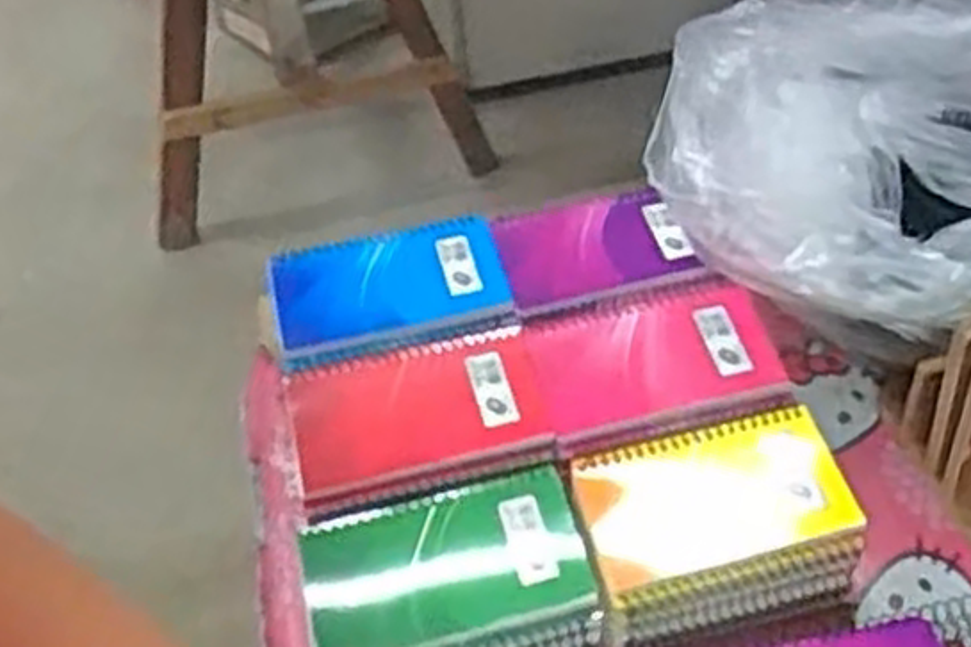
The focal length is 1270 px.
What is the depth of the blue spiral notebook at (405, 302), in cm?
75.7
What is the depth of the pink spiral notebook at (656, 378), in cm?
71.7
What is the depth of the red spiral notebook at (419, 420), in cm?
69.1
